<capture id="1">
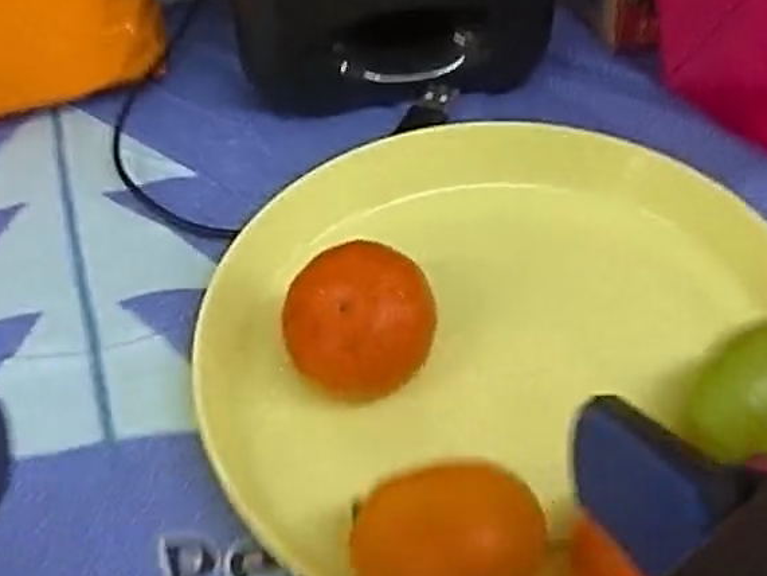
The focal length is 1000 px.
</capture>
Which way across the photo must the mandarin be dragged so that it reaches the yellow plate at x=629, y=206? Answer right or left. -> Right
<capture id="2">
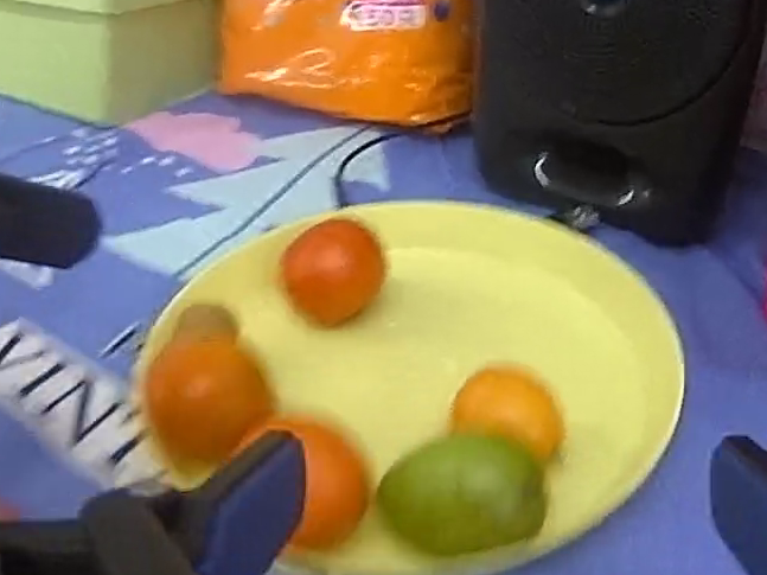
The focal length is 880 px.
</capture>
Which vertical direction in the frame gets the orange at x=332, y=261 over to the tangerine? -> Down
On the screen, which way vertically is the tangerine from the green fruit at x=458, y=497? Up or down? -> Up
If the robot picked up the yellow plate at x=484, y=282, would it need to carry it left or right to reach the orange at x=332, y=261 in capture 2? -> Left
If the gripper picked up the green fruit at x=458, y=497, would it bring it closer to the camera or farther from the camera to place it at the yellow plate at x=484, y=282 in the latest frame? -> Farther
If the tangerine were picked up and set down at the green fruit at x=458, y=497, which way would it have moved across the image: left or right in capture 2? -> Right
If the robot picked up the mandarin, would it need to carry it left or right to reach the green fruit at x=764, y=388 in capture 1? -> Right
